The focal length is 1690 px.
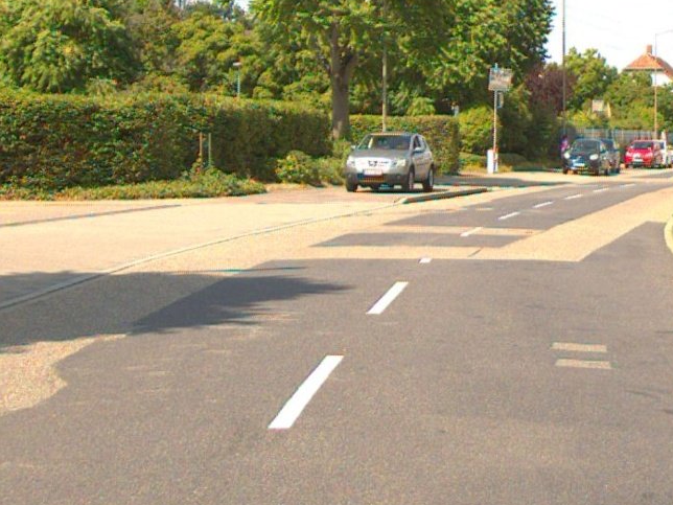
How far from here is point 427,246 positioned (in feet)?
74.4

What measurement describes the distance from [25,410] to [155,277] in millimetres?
8430

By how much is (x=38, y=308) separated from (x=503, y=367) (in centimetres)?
560

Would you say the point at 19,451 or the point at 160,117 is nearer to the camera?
the point at 19,451

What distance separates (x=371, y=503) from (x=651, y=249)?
1548cm

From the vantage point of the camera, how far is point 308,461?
790 centimetres

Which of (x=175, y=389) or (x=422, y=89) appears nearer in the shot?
(x=175, y=389)

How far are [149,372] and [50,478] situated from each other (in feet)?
10.2

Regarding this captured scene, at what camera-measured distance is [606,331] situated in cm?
1289

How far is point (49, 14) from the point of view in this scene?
7688cm

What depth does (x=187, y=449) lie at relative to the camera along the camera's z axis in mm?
8110

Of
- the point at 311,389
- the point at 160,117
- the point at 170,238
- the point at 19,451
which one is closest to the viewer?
the point at 19,451

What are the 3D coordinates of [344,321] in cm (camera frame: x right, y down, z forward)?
(6, 51, 1331)

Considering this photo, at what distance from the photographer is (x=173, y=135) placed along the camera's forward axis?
43.6 metres

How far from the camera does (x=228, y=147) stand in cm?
4681

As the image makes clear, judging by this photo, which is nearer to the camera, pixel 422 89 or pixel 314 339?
pixel 314 339

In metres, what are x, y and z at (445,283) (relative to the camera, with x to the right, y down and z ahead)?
(1.08, 0.30, 16.71)

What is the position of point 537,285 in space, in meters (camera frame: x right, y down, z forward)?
(1.97, 0.32, 16.49)

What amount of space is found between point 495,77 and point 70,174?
1373 inches

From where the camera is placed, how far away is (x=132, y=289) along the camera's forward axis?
54.6 feet

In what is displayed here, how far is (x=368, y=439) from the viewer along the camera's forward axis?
8.30 m

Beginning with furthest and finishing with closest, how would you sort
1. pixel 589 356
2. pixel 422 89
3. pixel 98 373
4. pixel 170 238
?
1. pixel 422 89
2. pixel 170 238
3. pixel 589 356
4. pixel 98 373

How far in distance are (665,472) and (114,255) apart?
14.1 m
